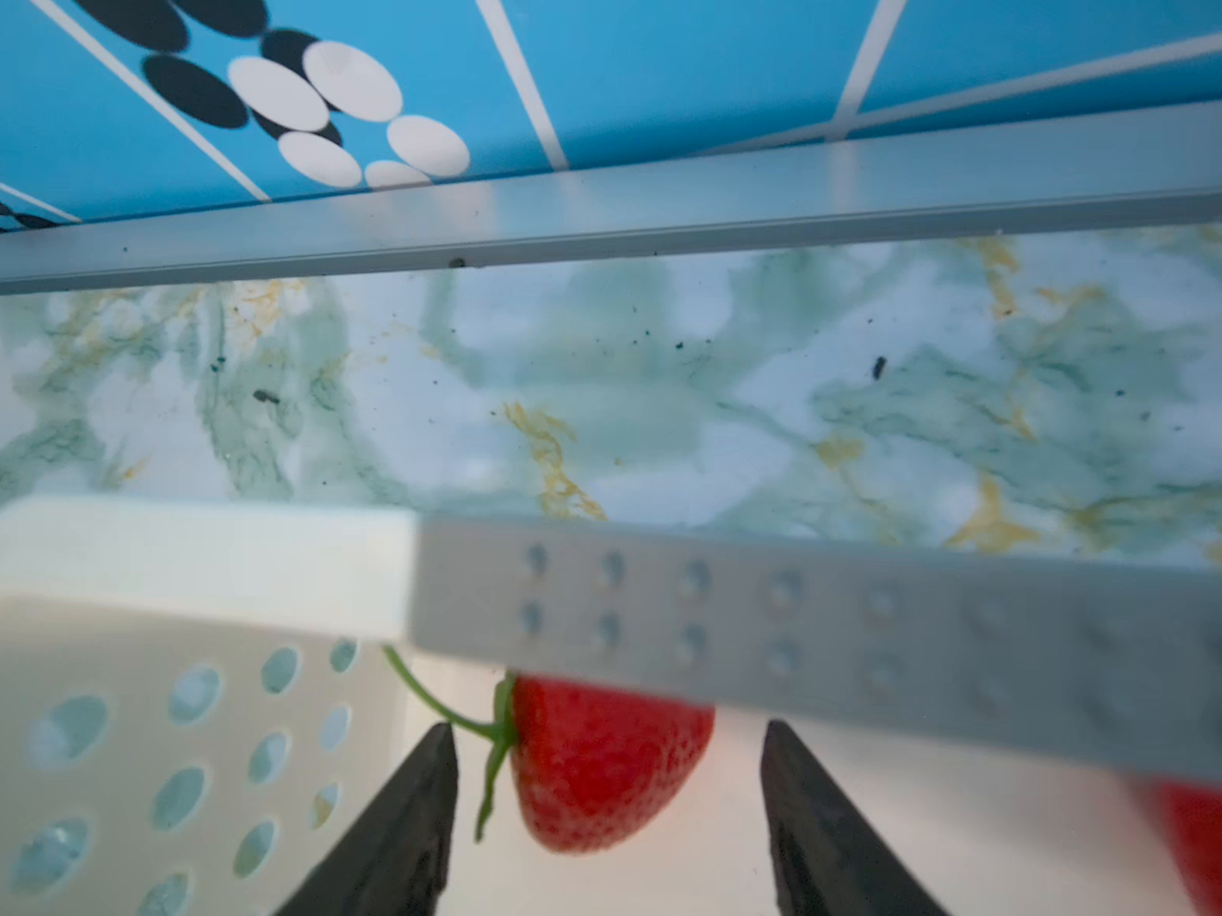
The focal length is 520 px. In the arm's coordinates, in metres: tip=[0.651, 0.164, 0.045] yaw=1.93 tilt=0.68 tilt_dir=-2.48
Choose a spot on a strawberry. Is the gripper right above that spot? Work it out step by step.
Strawberry: at (604, 751)
Where the gripper would land: (596, 752)
Offset right in the image ≈ 0.003 m
Offset up in the image ≈ 0.003 m
Image right, in the arm's axes = (cos(yaw), sin(yaw)) = (cos(1.93), sin(1.93)) = (-0.352, 0.936)
Image up, in the arm's axes = (-sin(yaw), cos(yaw)) = (-0.936, -0.352)
Move = offset right × image right + offset up × image up = 0.003 × (-0.352, 0.936) + 0.003 × (-0.936, -0.352) = (-0.004, 0.002) m
New position = tip + move = (0.651, 0.164) + (-0.004, 0.002) = (0.647, 0.166) m
Distance to move = √((-0.004)² + 0.002²) = 0.004 m
Lined up (within 0.02 m)? 0.004 < 0.02, so yes
